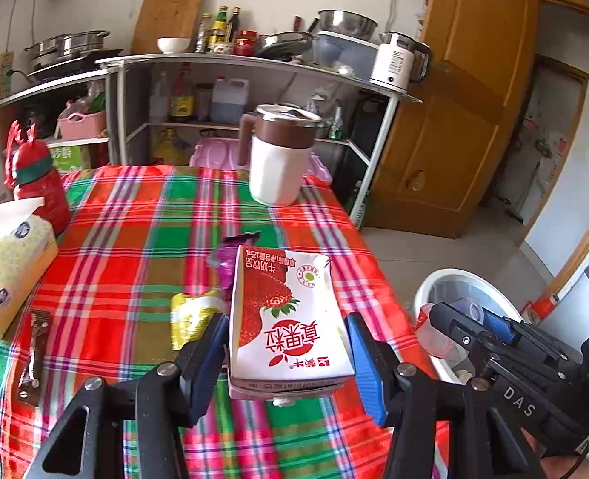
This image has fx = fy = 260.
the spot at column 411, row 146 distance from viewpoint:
1.10 m
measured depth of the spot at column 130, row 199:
0.32 m
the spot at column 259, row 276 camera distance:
0.12 m
